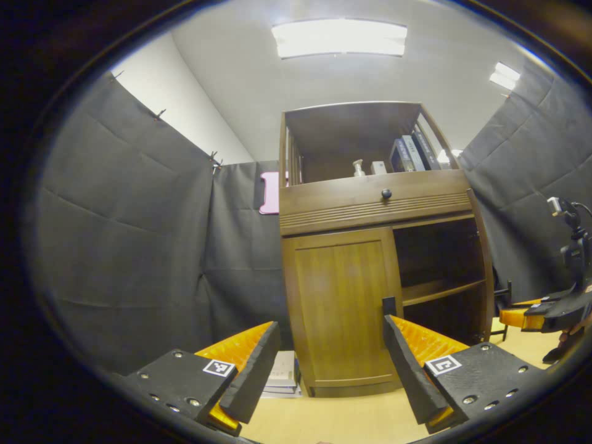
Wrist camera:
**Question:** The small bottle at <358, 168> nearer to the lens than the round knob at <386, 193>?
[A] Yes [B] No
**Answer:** B

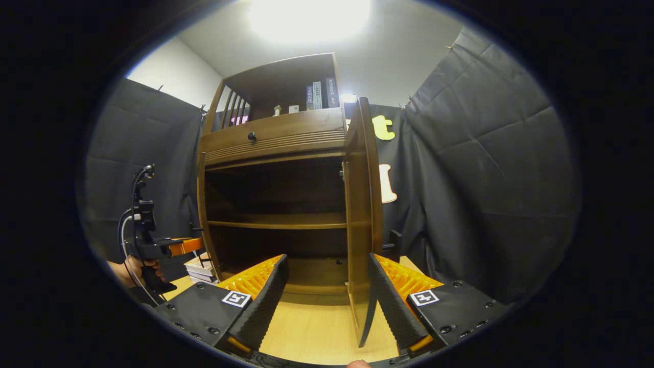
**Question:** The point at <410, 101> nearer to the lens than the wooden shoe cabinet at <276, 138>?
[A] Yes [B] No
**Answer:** B

